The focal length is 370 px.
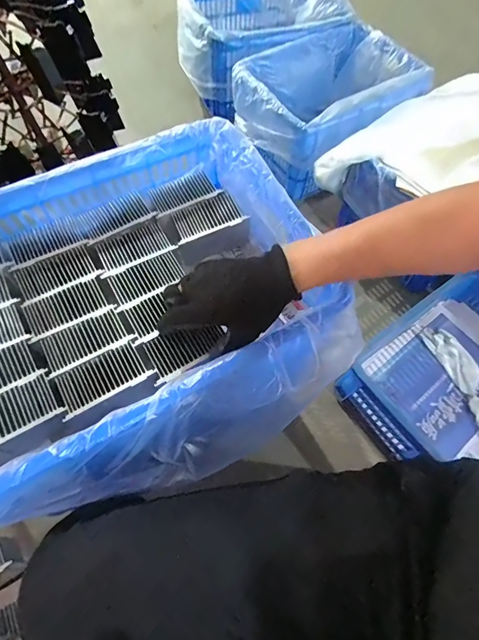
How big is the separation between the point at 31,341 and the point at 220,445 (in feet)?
0.84

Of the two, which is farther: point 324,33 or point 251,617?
point 324,33

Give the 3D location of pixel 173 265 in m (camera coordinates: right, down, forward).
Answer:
(-0.090, -0.074, 0.498)

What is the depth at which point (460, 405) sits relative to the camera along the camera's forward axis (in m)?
0.87

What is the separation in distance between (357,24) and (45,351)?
1.38 m

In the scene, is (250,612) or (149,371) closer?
(250,612)

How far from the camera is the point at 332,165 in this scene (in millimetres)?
918

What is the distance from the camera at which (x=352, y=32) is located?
1191 millimetres

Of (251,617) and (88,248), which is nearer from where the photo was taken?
(251,617)

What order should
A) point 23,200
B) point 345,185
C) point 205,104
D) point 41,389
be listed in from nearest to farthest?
point 41,389 → point 23,200 → point 345,185 → point 205,104

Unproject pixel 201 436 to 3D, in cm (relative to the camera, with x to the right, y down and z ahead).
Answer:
(-4.1, 12.6, 39.4)

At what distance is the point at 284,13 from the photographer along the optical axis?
52.45 inches

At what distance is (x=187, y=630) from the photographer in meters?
0.29

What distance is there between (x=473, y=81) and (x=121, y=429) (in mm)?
1170

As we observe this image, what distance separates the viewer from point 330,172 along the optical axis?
36.68 inches

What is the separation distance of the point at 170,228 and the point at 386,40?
106.7 centimetres

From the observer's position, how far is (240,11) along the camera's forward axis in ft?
4.33

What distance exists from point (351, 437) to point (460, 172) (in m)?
0.73

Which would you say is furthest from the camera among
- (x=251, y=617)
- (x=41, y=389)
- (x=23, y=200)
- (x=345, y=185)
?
(x=345, y=185)

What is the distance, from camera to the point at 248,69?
103.9 cm

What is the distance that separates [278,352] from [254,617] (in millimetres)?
232

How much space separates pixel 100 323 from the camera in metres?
0.45

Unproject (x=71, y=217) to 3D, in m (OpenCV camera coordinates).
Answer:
(-0.238, -0.145, 0.517)
